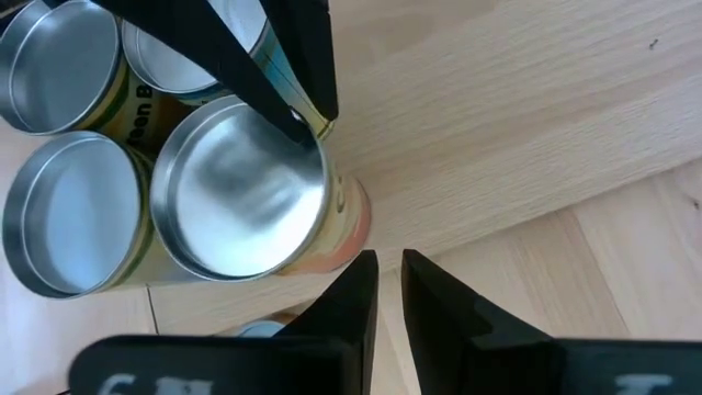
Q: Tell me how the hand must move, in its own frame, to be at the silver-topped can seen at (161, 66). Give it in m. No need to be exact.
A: left: 0.09 / up: 0.06 / forward: 0.06
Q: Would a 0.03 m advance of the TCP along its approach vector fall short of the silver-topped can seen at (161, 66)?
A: Yes
